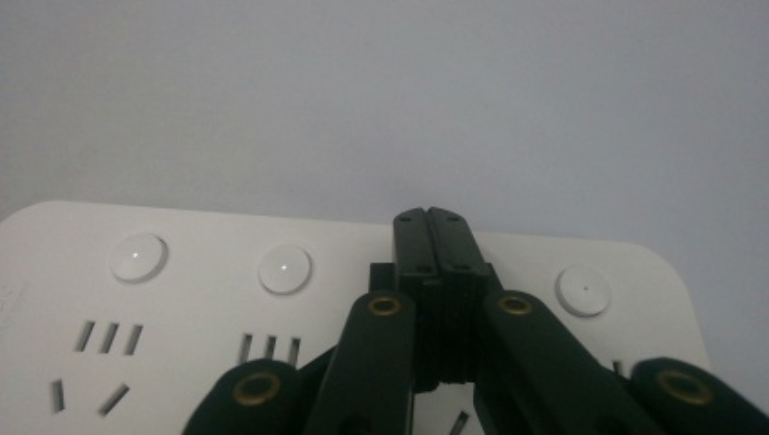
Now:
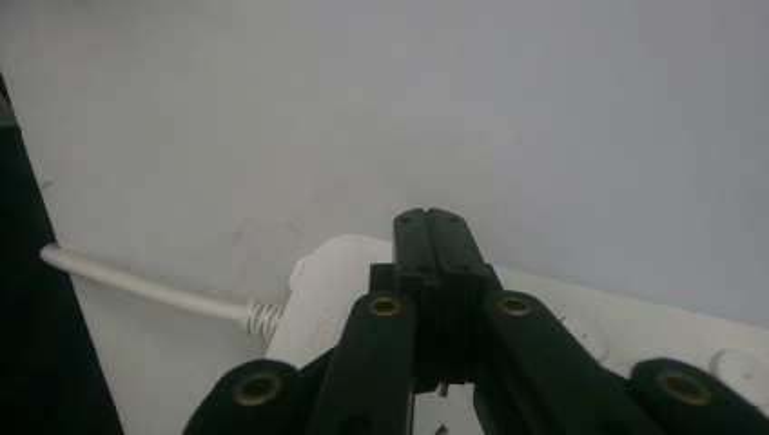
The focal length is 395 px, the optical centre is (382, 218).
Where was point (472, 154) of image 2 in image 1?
[242, 101]
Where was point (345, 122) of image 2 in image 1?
[102, 82]
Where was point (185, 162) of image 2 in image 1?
out of view
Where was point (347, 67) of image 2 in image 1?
[108, 21]
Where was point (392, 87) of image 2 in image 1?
[159, 38]
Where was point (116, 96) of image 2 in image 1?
out of view
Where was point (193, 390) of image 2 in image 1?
out of view
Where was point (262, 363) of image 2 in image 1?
on the gripper
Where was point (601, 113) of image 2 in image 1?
[380, 42]
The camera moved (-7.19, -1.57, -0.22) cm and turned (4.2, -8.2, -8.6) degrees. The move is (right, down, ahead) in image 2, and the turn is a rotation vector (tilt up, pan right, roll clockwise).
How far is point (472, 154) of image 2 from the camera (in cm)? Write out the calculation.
Same point in image 1: (242, 101)
Lens distortion: small
Without the rotation = (242, 101) rotated by (-4.2, 8.2, 8.6) degrees = (320, 121)
Shift in x = 320 - 472 = -152 px
Pixels from centre = 320 - 382 = -62 px
Depth = (focal length * move right - pixels from centre * move ahead) / shift = (395 * (-7.19) - (-62) * (-0.22)) / (-152) = (-2840.05 - 13.64) / (-152) = -2853.69 / (-152) = 18.8 cm
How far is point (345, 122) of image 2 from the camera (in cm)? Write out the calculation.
Same point in image 1: (102, 82)
Lens distortion: small
Without the rotation = (102, 82) rotated by (-4.2, 8.2, 8.6) degrees = (203, 91)
Shift in x = 203 - 345 = -142 px
Pixels from centre = 203 - 382 = -179 px
Depth = (focal length * move right - pixels from centre * move ahead) / shift = (395 * (-7.19) - (-179) * (-0.22)) / (-142) = (-2840.05 - 39.38) / (-142) = -2879.43 / (-142) = 20.3 cm
